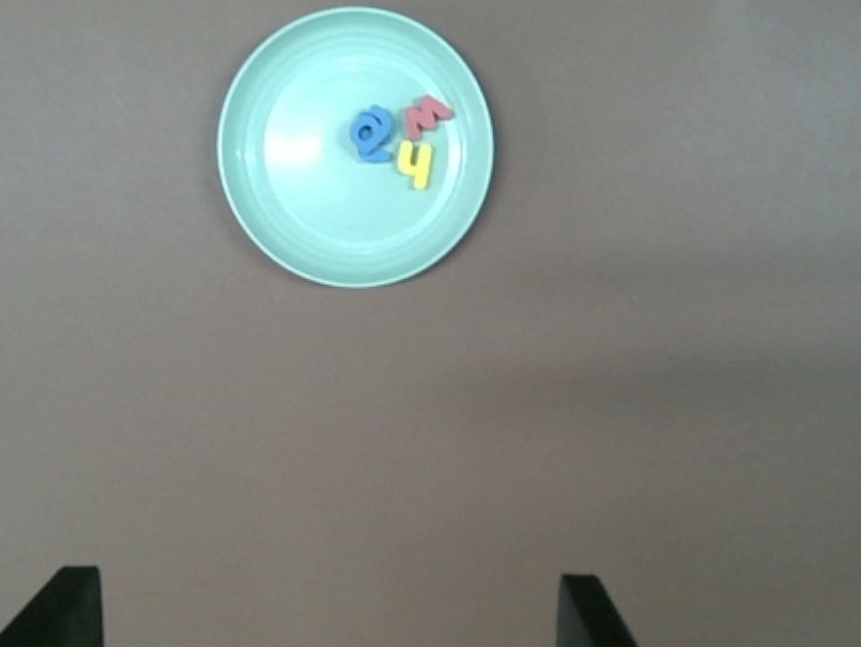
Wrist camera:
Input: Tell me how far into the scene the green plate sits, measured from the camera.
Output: about 58.6 centimetres
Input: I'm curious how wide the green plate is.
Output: about 20.0 centimetres
